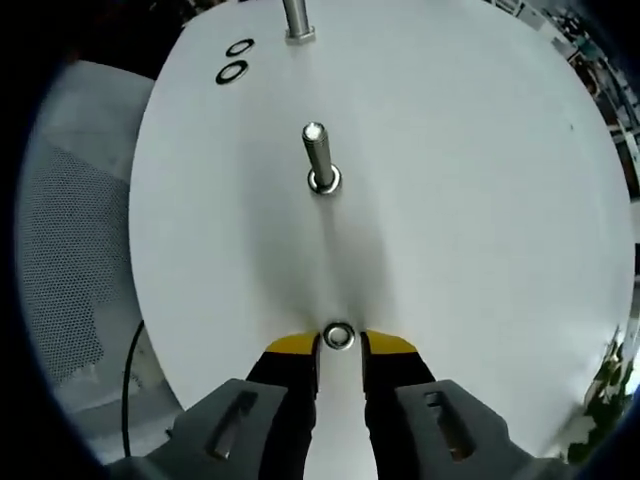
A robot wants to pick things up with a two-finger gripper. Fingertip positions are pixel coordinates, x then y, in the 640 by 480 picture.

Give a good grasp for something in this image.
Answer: [[289, 170], [353, 156]]

